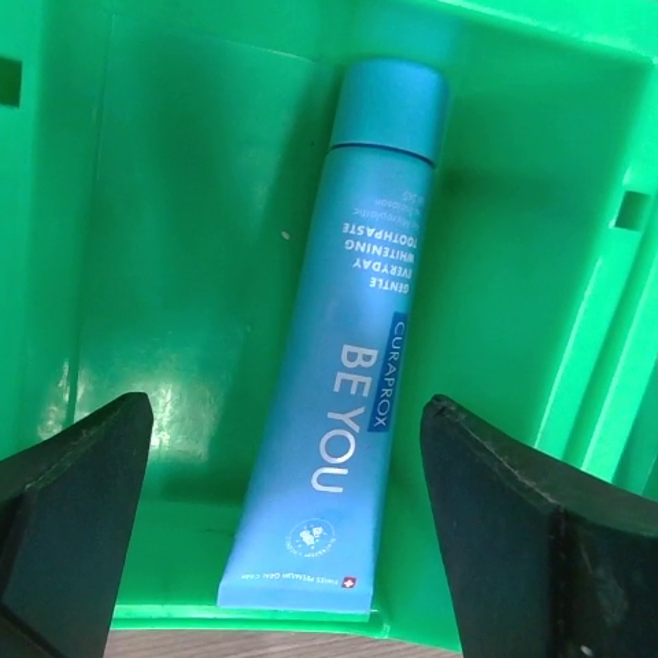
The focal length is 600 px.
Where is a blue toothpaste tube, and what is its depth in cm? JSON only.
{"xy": [302, 562], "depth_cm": 15.8}
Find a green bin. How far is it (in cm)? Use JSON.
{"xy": [96, 110], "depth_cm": 15.3}
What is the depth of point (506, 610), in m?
0.092
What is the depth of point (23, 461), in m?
0.098
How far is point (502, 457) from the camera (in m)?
0.099
